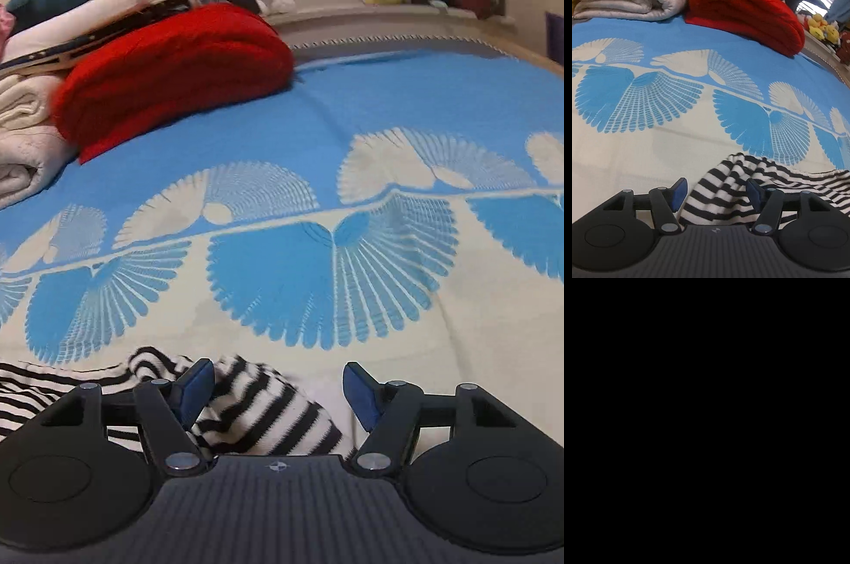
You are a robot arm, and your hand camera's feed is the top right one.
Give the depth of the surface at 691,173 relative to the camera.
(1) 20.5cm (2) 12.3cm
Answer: (1)
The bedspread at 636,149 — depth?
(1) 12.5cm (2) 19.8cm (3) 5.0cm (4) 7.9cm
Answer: (2)
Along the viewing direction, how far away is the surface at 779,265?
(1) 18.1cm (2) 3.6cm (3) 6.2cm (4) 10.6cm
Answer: (2)
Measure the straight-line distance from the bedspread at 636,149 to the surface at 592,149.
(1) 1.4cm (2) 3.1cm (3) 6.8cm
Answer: (3)
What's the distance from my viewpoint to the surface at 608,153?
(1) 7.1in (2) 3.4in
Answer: (1)
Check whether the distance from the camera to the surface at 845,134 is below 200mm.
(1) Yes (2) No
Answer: (2)
